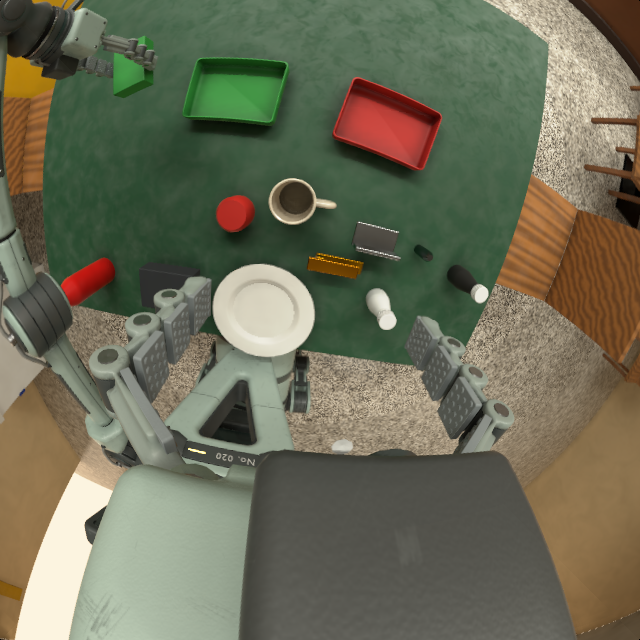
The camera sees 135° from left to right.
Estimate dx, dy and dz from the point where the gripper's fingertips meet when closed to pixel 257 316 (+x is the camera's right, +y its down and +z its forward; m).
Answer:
(-0.138, -0.005, 0.456)

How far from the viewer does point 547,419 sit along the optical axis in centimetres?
219.4

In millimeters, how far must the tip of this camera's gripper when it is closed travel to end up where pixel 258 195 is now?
425

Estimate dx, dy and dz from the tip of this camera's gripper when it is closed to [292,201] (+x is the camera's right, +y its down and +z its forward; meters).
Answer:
(-0.049, -0.223, 0.335)

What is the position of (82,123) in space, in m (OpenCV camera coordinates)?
(-0.564, -0.467, 0.343)

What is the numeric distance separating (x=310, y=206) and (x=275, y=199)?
75 millimetres

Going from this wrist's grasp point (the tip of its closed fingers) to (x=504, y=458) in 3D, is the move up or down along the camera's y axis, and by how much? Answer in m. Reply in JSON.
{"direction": "down", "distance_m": 0.020}

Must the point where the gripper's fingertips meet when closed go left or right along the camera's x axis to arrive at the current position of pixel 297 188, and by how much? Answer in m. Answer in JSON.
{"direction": "left", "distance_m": 0.039}

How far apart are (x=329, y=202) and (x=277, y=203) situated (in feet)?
0.333

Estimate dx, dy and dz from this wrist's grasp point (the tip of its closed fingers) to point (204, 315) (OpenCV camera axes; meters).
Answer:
(-0.059, 0.001, -0.013)

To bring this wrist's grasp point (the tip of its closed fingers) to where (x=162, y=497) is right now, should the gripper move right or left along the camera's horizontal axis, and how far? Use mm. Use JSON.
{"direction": "left", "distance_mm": 21}

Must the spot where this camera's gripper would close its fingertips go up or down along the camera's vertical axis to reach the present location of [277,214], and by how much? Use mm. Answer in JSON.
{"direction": "up", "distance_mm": 171}

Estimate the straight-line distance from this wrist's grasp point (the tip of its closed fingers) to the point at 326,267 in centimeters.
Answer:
37.8

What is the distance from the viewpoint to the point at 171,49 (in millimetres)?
299

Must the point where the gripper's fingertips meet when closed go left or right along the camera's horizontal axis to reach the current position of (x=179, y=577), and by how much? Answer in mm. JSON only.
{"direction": "left", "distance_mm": 16}

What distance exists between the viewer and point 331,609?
0.011m

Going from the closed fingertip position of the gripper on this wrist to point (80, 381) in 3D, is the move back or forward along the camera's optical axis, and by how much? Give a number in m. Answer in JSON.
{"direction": "forward", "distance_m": 0.131}

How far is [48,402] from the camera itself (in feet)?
6.373

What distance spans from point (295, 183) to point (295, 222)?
11.0 cm

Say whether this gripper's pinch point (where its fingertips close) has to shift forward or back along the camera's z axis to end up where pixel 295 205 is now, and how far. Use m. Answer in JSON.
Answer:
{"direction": "forward", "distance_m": 0.339}
